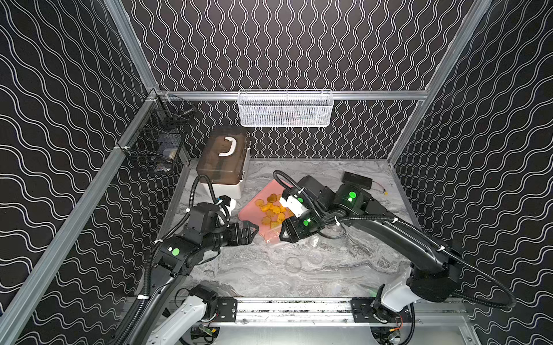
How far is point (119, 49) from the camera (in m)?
0.749
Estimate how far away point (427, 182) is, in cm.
95.9
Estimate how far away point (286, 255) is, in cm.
88.9
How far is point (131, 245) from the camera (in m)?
0.807
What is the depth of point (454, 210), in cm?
80.7
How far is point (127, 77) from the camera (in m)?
0.787
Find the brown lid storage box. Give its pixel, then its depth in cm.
(223, 159), 108.7 cm
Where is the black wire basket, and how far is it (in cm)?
(154, 139), 95.6 cm
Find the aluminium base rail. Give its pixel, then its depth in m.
(226, 310), 0.757 m
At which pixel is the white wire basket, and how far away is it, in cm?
(276, 105), 60.8 cm
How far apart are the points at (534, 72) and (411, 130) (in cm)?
52.0
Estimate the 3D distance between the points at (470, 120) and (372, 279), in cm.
66.9
